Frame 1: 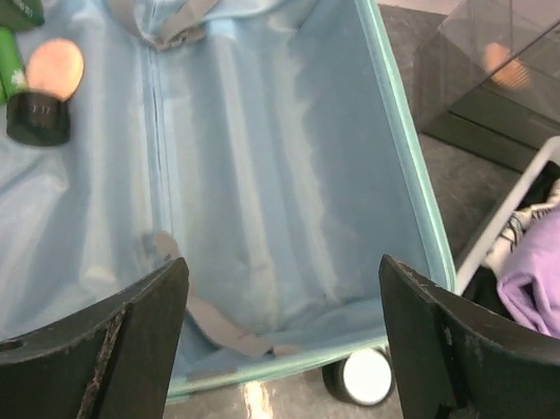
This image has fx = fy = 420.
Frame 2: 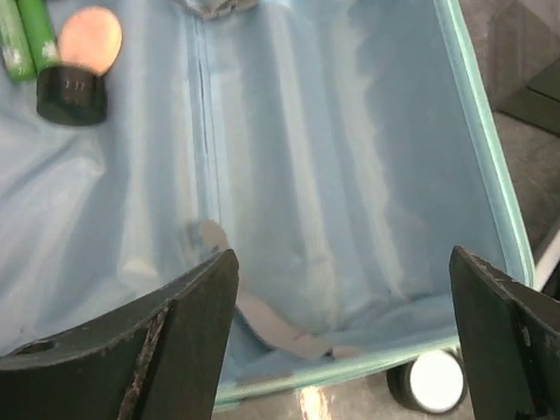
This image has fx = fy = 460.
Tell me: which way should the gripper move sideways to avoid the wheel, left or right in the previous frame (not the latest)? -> left
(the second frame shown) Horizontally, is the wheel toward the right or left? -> right
